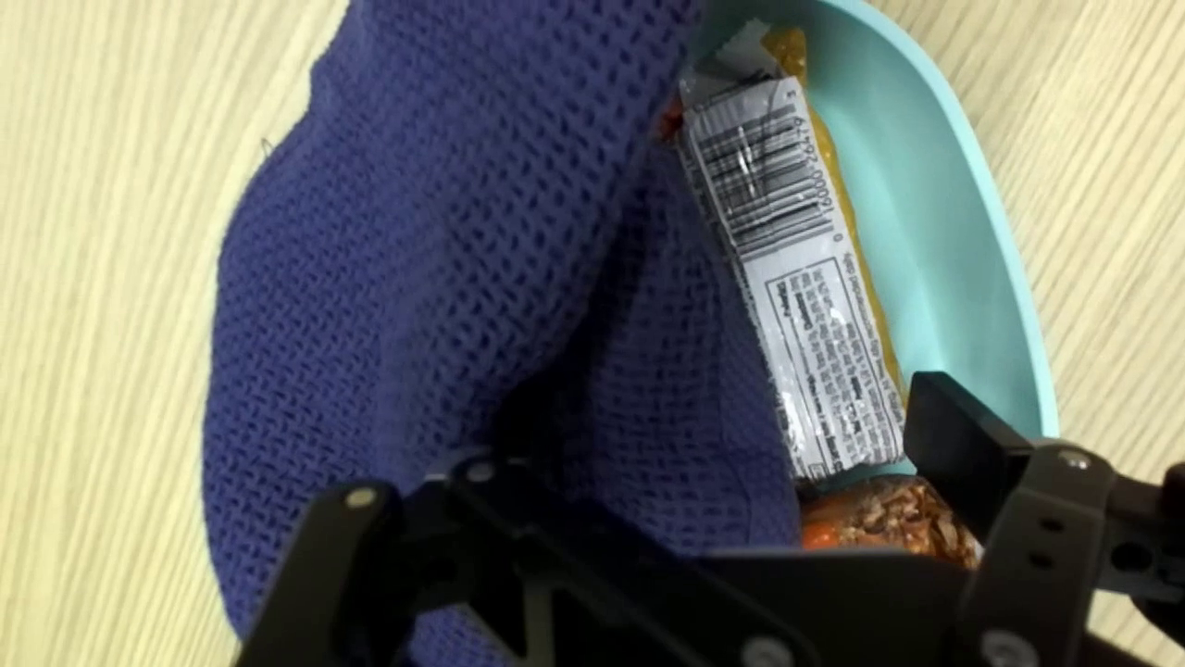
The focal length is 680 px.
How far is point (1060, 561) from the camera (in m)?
0.08
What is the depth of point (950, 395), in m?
0.14
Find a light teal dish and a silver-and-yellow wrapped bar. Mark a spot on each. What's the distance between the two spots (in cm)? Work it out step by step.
Light teal dish: at (954, 185), depth ~ 16.7 cm
Silver-and-yellow wrapped bar: at (805, 306), depth ~ 16.7 cm
Gap across the image ~ 4.7 cm
Depth gap = 16.7 - 16.7 = 0.0 cm
Straight-line distance = sqrt(gap across the image**2 + depth gap**2) = sqrt(4.7**2 + 0.0**2) = 4.7 cm
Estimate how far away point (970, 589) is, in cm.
7.7
